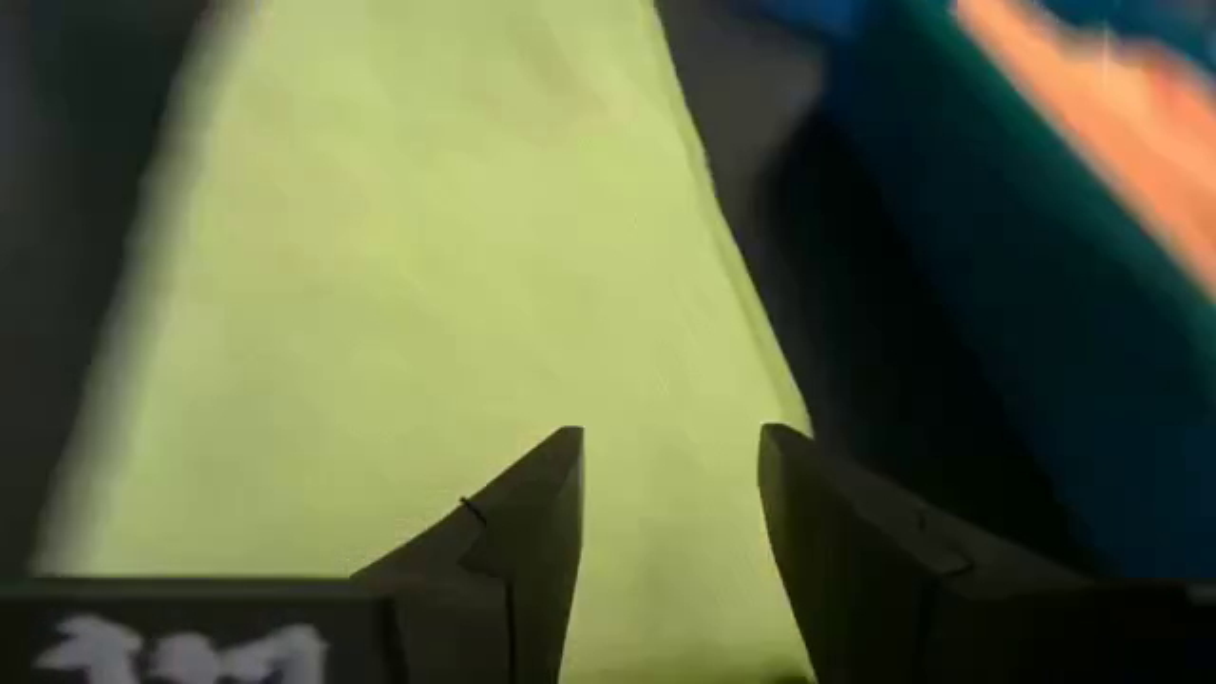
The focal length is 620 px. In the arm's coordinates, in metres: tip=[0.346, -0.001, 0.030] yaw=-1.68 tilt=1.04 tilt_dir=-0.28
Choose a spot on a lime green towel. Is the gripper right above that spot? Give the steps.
Lime green towel: pixel (441, 278)
Spot straight below the gripper: (609, 533)
Error right in the picture ≈ -0.048 m
Error up in the picture ≈ 0.062 m
Picture right, in the arm's axes = (cos(yaw), sin(yaw)) = (cos(-1.68), sin(-1.68)) = (-0.109, -0.994)
Picture up, in the arm's axes = (-sin(yaw), cos(yaw)) = (0.994, -0.109)
Move = error right * picture right + error up * picture up = -0.048 * (-0.109, -0.994) + 0.062 * (0.994, -0.109) = (0.067, 0.041) m
Goal = tip + move = (0.346, -0.001) + (0.067, 0.041) = (0.413, 0.040) m
Length of the move = sqrt(0.067^2 + 0.041^2) = 0.079 m
Lined up (within 0.02 m)? 0.079 >= 0.02, so no
